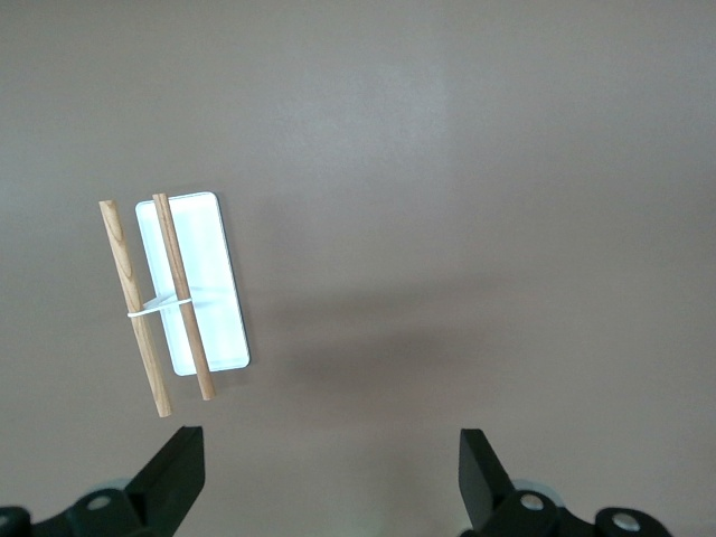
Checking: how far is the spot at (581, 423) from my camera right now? 24.2 in or so.
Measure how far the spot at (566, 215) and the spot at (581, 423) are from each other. They're about 11.8 in apart.
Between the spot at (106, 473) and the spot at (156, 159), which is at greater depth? The spot at (106, 473) is the more distant one.
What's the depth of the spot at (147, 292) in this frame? Maybe 22.9 in.
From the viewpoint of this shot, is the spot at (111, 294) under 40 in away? Yes
